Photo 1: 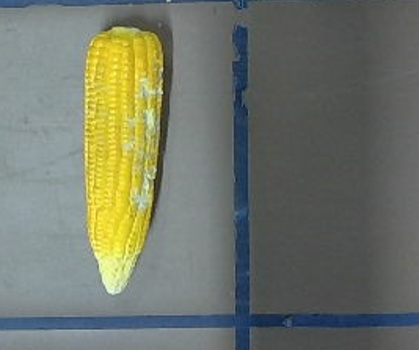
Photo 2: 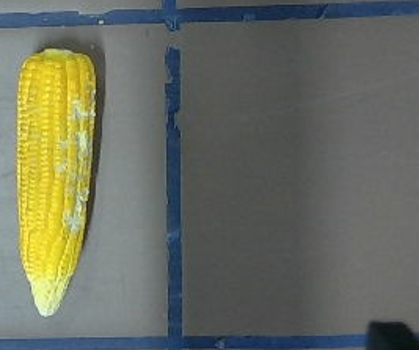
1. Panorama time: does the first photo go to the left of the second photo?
yes
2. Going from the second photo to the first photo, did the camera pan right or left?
left
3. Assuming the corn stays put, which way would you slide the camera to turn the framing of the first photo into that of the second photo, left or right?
right
